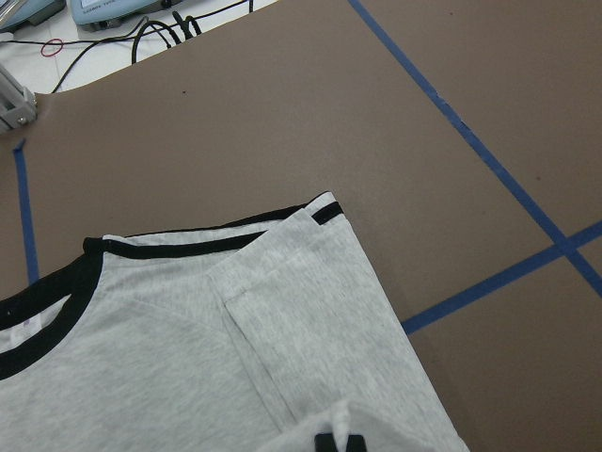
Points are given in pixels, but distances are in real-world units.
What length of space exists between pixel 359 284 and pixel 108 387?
0.667ft

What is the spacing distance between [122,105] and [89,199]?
0.386 feet

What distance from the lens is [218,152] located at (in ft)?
1.38

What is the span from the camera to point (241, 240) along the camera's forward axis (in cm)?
36.6

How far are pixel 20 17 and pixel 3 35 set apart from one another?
59mm

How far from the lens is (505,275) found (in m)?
0.32

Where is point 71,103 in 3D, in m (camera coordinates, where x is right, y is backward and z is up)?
(-0.258, -0.487, 0.136)

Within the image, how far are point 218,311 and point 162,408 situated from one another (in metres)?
0.08

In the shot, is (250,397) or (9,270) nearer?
(250,397)

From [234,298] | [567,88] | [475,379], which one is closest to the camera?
[475,379]

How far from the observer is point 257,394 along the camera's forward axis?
30.6 cm

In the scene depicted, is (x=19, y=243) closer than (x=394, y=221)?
No

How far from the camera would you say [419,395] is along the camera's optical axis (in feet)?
0.94

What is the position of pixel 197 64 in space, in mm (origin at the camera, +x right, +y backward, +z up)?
(-117, -485, 178)

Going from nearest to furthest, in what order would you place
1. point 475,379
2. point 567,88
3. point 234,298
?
point 475,379 → point 234,298 → point 567,88

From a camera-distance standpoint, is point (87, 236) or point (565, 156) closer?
point (565, 156)

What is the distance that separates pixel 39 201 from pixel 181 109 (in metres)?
0.17

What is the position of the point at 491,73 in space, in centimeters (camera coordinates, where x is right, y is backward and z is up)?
(17.9, -41.2, 14.3)

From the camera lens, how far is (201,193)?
1.312ft

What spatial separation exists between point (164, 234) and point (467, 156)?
0.27m

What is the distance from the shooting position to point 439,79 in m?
0.42

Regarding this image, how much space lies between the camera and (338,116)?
1.370 feet

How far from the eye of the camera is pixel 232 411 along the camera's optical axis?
30.2cm
